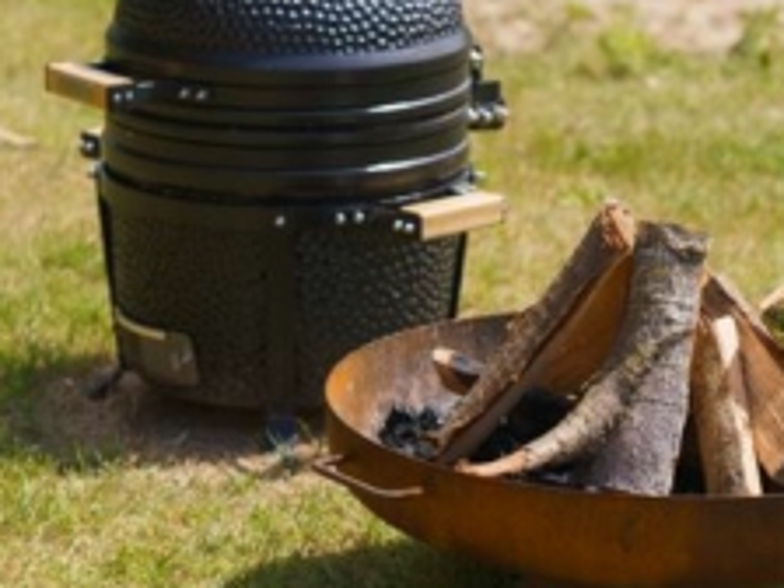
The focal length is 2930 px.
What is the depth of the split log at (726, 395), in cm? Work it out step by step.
Edges: (706, 317), (734, 496)
True size ~ 24.6 cm
Apparent size = sqrt((734 - 706)**2 + (496 - 317)**2) = 181 px
Depth = focal length * true size / apparent size = 2930 * 24.6 / 181 = 398.2 cm
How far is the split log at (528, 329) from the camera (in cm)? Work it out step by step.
Edges: (633, 215), (440, 463)
True size ~ 43.2 cm
Apparent size = sqrt((633 - 440)**2 + (463 - 215)**2) = 314 px
Depth = focal length * true size / apparent size = 2930 * 43.2 / 314 = 403.1 cm
